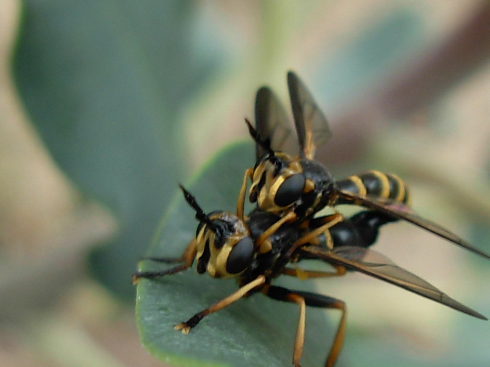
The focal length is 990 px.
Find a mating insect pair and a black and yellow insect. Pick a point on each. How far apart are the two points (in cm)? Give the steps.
Mating insect pair: pixel (300, 226), depth: about 4.5 cm
Black and yellow insect: pixel (278, 256), depth: about 4.3 cm
Gap in the image plane: about 0.2 cm
Depth gap = 4.5 - 4.3 = 0.2 cm
Straight-line distance = sqrt(gap in the image plane^2 + depth gap^2) = sqrt(0.2^2 + 0.2^2) = 0.3 cm
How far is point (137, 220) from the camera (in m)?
0.05
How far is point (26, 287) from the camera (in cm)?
5.2
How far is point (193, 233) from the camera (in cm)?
4.1
